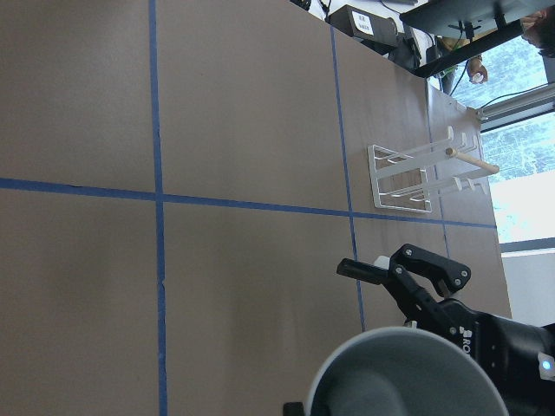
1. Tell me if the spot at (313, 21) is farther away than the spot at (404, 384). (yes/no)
Yes.
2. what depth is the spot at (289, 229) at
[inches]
Around 25.3 inches.
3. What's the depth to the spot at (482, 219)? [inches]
Around 49.0 inches.
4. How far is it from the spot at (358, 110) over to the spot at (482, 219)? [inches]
Around 25.7 inches.
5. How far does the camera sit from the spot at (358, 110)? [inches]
Around 33.5 inches.
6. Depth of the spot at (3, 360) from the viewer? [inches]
Around 14.1 inches.
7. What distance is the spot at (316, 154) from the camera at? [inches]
Around 28.6 inches.
